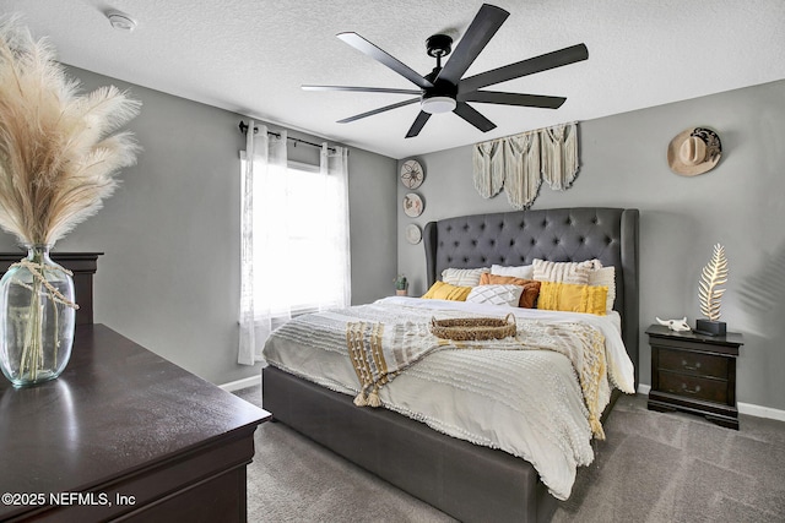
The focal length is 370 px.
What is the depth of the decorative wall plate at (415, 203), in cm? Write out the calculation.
Opposite edges: (413, 192), (413, 218)
Physical size: about 33.9 cm
Apparent size = 218 - 192 = 26 px
Depth = focal length * physical size / apparent size = 370 * 33.9 / 26 = 482.4 cm
